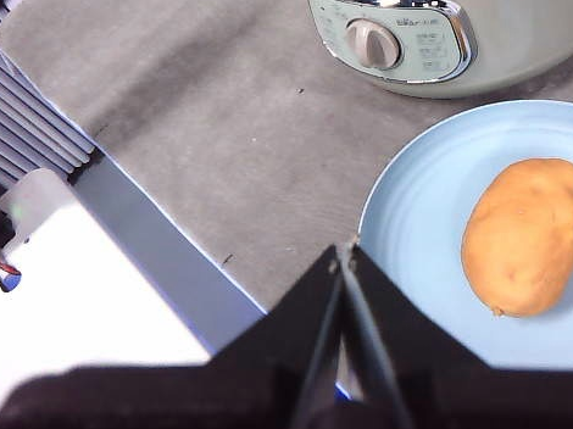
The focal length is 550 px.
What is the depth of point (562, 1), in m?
0.337
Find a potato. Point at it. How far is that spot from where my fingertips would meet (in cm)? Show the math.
Where the fingertips would meet: at (343, 259), depth ≈ 13.4 cm
Potato: at (524, 234), depth ≈ 28.7 cm
Forward = object depth - fingertip depth = 28.7 - 13.4 = 15.3 cm
Right of the fingertips ≈ 9.4 cm
Down from the fingertips ≈ 1.7 cm
Straight-line distance = √(forward² + right² + down²) = √(15.3² + 9.4² + 1.7²) = 18.0 cm
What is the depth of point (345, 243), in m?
0.386
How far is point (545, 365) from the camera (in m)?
0.303
